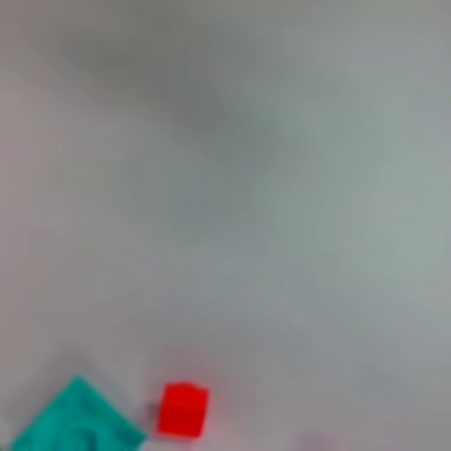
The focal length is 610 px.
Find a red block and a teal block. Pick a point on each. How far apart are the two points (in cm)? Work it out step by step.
Red block: pixel (184, 409), depth: about 20.8 cm
Teal block: pixel (78, 423), depth: about 20.5 cm
Gap across the image: about 3.5 cm
Depth gap = 20.8 - 20.5 = 0.3 cm
Straight-line distance = sqrt(gap across the image^2 + depth gap^2) = sqrt(3.5^2 + 0.3^2) = 3.5 cm
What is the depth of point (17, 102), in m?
0.248
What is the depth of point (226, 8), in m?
0.286
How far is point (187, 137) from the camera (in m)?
0.259
